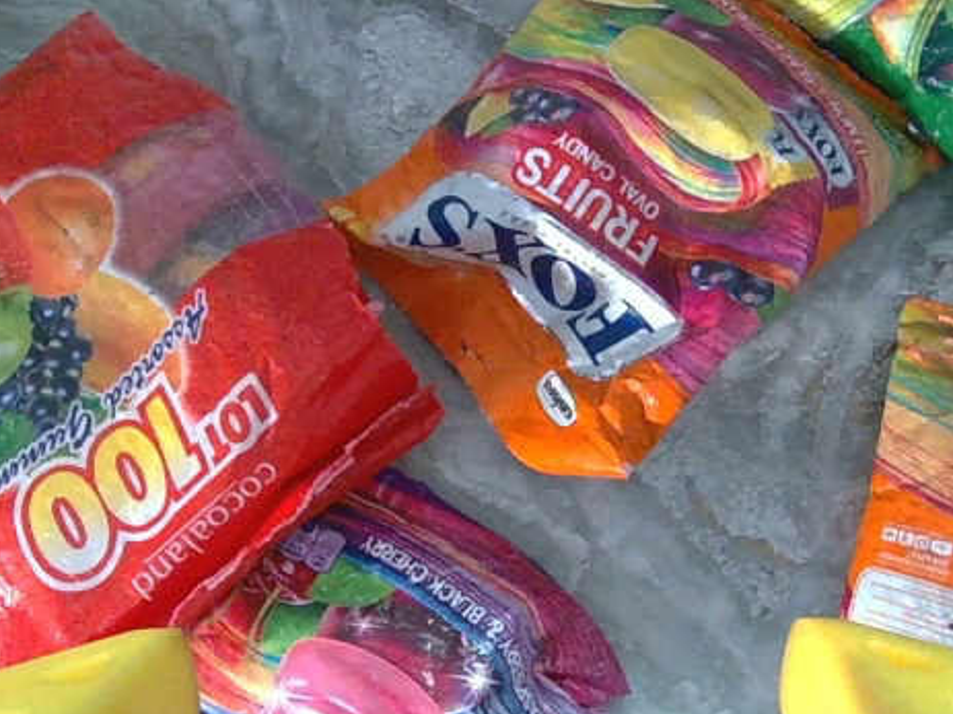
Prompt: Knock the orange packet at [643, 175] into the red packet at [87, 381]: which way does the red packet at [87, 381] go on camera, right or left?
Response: Left

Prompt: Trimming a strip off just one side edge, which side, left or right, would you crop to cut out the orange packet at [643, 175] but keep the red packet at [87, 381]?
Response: Right

